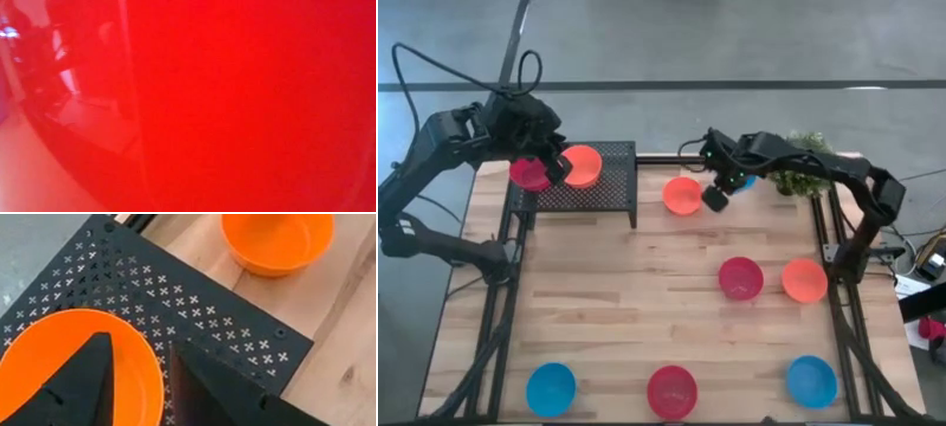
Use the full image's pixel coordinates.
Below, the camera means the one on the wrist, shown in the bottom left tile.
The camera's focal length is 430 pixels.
The scene depth at the orange bowl at column 136, row 386 is 30 cm.
Along the camera's viewing axis, pixel column 365, row 313 is 50 cm out.
The range from the camera to pixel column 34, row 310 is 35 cm.
Looking through the camera, pixel column 85, row 397 is about 7 cm away.
